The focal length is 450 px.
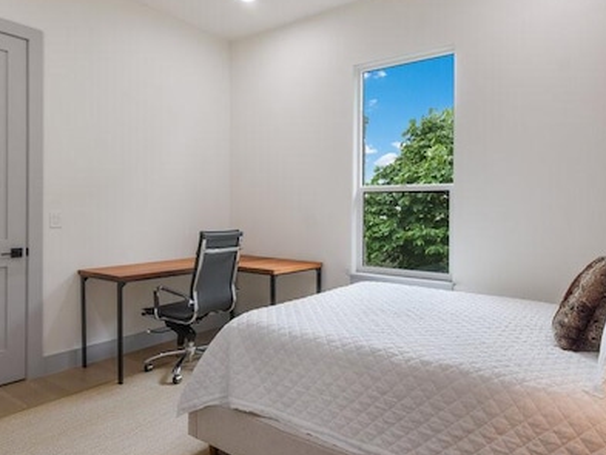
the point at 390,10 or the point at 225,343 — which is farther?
the point at 390,10

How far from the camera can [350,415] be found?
5.65 ft

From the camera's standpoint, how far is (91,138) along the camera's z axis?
3.55 metres

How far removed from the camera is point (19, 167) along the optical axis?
10.3 ft

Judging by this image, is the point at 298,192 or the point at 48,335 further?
the point at 298,192

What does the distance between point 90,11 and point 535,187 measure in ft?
11.6

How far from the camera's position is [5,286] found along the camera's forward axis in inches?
124

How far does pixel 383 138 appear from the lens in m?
3.72

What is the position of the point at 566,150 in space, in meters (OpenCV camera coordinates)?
(1.65, -0.48, 2.71)

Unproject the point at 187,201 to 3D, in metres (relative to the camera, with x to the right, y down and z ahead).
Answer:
(-1.09, -0.26, 4.29)

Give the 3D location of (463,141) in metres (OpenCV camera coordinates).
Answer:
(1.16, -0.62, 3.14)

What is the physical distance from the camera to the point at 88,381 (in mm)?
3239

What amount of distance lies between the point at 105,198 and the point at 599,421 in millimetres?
3507

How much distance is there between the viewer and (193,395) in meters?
2.18

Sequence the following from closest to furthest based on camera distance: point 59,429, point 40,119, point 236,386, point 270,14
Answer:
point 236,386
point 59,429
point 40,119
point 270,14

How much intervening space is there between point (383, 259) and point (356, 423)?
85.5 inches

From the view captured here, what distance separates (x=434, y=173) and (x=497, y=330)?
169 centimetres

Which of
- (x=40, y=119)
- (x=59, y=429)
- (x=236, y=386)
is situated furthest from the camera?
(x=40, y=119)

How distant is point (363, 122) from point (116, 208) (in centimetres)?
219

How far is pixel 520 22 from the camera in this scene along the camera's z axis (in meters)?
2.85

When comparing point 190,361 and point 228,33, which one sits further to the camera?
point 228,33

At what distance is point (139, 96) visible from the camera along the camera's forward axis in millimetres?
3845

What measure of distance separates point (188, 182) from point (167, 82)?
93cm
